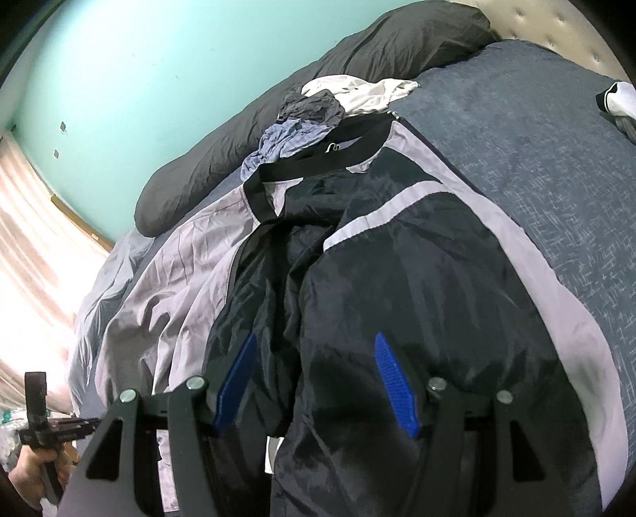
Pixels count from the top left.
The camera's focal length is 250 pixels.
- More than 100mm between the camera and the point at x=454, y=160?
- Yep.
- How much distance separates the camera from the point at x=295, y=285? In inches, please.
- Depth: 9.8in.
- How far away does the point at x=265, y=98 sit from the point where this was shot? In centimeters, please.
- I'd estimate 73.2cm.
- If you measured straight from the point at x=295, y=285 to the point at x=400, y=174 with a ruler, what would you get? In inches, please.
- roughly 6.0in
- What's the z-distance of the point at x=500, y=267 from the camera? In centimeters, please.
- Estimated at 12.8cm.
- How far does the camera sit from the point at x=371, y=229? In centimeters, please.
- That's 18.4cm.
